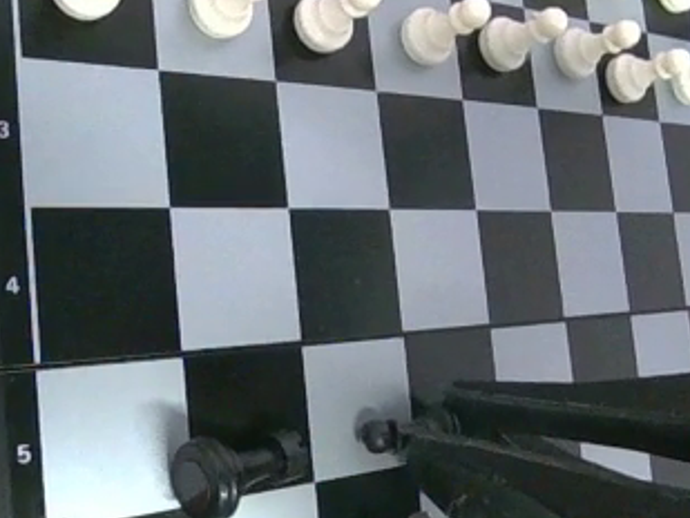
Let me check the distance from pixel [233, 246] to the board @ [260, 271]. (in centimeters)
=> 0.9
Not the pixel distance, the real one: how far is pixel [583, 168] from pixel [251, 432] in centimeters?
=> 14.4
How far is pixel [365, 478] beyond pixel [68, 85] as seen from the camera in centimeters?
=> 3.3
